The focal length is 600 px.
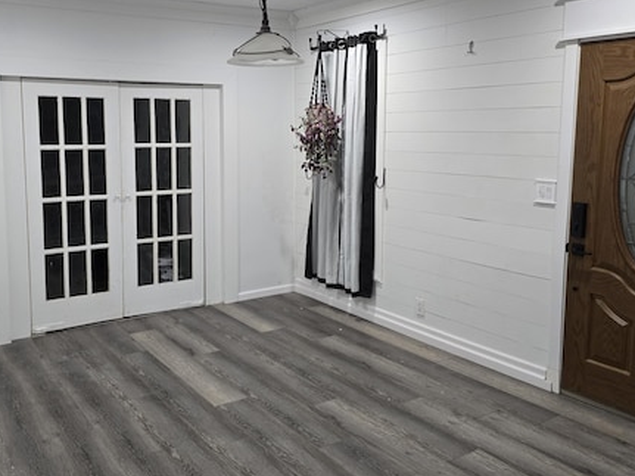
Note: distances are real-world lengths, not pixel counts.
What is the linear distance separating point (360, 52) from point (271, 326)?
7.84 ft

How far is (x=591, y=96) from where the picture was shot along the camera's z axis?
11.5ft

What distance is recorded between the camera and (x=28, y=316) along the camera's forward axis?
465 centimetres

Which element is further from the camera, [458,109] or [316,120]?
[316,120]

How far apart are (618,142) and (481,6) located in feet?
4.22

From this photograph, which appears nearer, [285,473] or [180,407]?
[285,473]

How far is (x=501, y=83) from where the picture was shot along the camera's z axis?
395cm

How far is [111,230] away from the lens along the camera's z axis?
496 centimetres

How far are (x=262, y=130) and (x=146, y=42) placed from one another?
1.36 m

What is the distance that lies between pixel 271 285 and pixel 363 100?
6.88 ft

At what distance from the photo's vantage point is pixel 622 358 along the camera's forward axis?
11.8 ft

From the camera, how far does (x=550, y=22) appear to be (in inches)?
144

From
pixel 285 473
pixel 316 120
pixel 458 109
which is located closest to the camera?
pixel 285 473

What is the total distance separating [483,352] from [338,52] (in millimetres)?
2668

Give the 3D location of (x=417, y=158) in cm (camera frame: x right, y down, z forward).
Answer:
(75, -61, 460)

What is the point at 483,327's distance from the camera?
431 centimetres

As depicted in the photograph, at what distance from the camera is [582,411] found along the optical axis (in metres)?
3.72

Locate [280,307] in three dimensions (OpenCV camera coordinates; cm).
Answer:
(-35, 64, 563)

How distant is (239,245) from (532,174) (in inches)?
111

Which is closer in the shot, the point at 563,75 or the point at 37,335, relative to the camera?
the point at 563,75

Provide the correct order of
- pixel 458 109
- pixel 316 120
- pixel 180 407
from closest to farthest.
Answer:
1. pixel 180 407
2. pixel 458 109
3. pixel 316 120

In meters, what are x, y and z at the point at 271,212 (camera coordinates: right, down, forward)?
(-0.46, -0.25, 5.87)

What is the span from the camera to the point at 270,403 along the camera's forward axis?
3.71m
